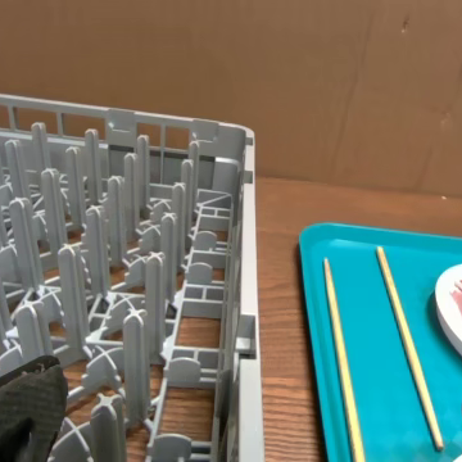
Input: Distance of the teal plastic serving tray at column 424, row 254 from the gripper fingertips?
(A) 16.6 inches
(B) 29.4 inches
Output: A
Input: lateral offset of the grey dish rack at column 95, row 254 from the end effector's fingertips.
(A) left by 5.0 inches
(B) right by 5.0 inches
Output: A
Input: The grey dish rack: still ahead of the fingertips after they advance 20 inches in the direction they face?
(A) Yes
(B) No
Output: B
Input: What lateral offset do the fingertips have to make up to be aligned with the chopstick at column 417, row 374?
(A) right by 4.5 inches
(B) left by 4.5 inches
Output: A
Input: Still short of the chopstick at column 417, row 374 after the jaws advance 8.9 inches straight ahead?
(A) No
(B) Yes
Output: A
